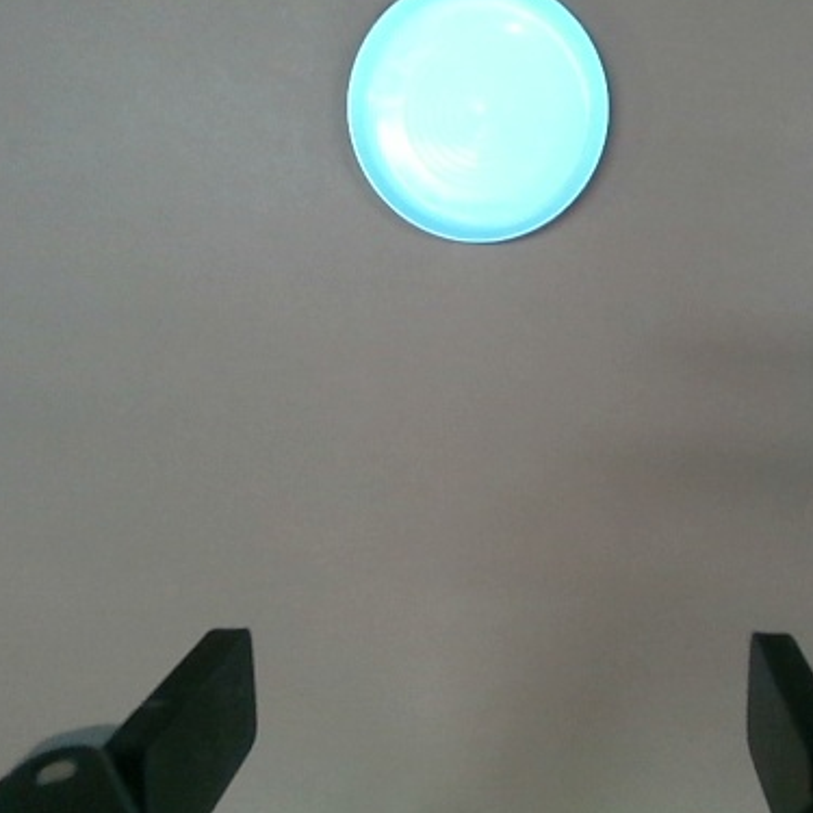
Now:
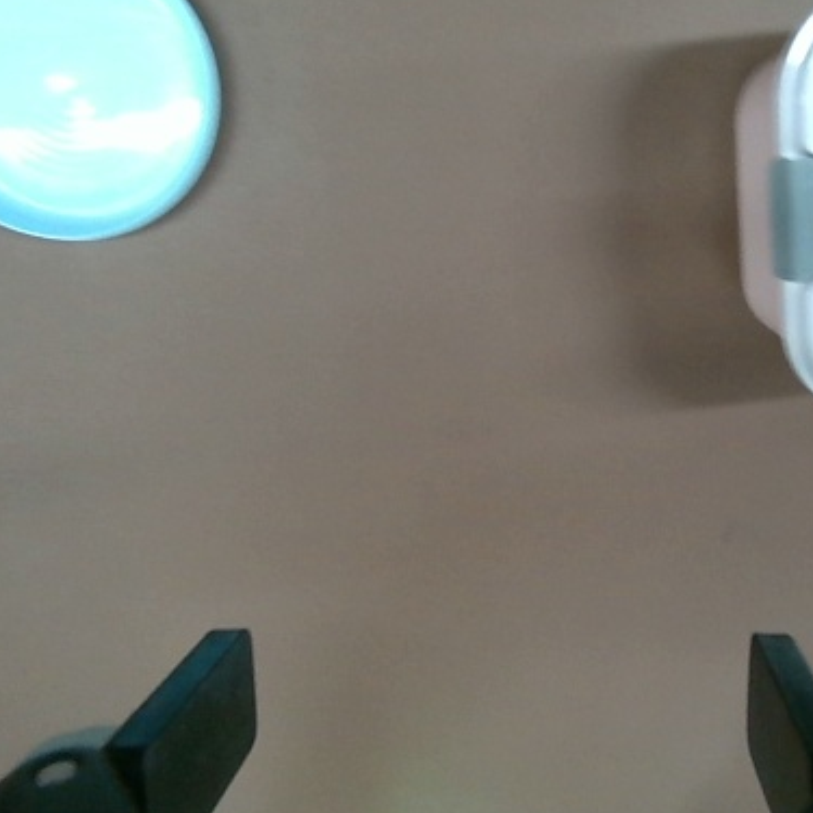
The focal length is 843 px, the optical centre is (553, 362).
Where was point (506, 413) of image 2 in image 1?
[780, 463]
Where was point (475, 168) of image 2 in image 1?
[804, 239]
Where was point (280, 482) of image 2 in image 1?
[567, 485]
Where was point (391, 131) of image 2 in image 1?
[738, 194]
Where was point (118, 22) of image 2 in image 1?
[535, 67]
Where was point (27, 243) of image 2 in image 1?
[411, 236]
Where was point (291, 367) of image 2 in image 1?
[603, 384]
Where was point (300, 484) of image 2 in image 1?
[583, 490]
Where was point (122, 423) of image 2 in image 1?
[447, 405]
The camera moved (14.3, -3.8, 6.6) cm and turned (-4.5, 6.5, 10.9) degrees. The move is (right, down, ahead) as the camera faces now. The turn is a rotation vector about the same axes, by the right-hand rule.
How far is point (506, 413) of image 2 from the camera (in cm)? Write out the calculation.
Same point in image 1: (780, 463)
Lens distortion: small
Without the rotation = (780, 463) rotated by (4.5, -6.5, -10.9) degrees = (688, 361)
Parallax in x = 688 - 506 = 182 px
Pixels from centre = 688 - 553 = 135 px
Depth = (focal length × move right - pixels from centre × move ahead) / parallax = (843 × 14.3 - 135 × 6.6) / 182 = (12054.9 - 891) / 182 = 11163.9 / 182 = 61.3 cm
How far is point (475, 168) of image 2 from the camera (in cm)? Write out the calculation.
Same point in image 1: (804, 239)
Lens distortion: small
Without the rotation = (804, 239) rotated by (4.5, -6.5, -10.9) degrees = (673, 139)
Parallax in x = 673 - 475 = 198 px
Pixels from centre = 673 - 553 = 120 px
Depth = (focal length × move right - pixels from centre × move ahead) / parallax = (843 × 14.3 - 120 × 6.6) / 198 = (12054.9 - 792) / 198 = 11262.9 / 198 = 56.9 cm
